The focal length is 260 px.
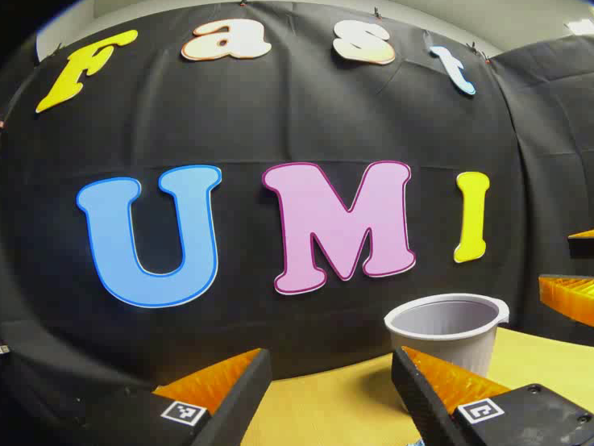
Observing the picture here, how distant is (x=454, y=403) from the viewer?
6.1 centimetres

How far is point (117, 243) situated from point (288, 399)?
0.54m

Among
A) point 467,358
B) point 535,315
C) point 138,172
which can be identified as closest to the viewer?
point 467,358

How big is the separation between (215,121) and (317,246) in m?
0.35

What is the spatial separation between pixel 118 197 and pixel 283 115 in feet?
1.23

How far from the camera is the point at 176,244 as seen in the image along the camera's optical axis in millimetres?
443

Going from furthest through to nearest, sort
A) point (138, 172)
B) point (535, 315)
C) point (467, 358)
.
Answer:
1. point (535, 315)
2. point (138, 172)
3. point (467, 358)

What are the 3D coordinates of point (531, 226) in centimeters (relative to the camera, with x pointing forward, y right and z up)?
(62.3, 81.1, -0.1)

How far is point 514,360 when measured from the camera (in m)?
0.40

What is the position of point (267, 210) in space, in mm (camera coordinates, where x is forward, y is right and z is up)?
(484, -55, 28)

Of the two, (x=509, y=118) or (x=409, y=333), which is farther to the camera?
(x=509, y=118)

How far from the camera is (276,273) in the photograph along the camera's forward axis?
0.49m

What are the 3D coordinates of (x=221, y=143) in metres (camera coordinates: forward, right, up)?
(0.462, -0.149, 0.174)

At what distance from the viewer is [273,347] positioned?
1.677 feet

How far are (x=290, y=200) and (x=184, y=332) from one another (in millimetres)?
379

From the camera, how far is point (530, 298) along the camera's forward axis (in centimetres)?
61.2

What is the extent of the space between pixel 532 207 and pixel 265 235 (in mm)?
882

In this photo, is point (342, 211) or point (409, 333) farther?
point (342, 211)

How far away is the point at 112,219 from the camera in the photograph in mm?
404

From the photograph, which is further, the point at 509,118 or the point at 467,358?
the point at 509,118

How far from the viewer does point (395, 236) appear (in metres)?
0.53

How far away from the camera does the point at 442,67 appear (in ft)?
1.92

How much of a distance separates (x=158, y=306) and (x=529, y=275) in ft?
3.69
